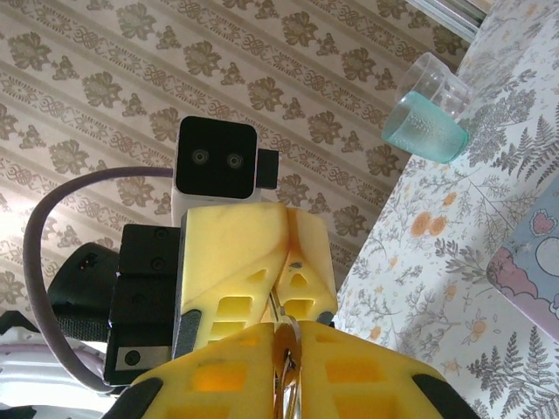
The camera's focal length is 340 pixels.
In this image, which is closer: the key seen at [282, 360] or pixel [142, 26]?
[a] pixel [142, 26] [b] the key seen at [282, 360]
b
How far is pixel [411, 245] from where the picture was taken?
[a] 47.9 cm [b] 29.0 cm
a
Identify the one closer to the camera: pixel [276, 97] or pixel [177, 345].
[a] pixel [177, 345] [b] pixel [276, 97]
a
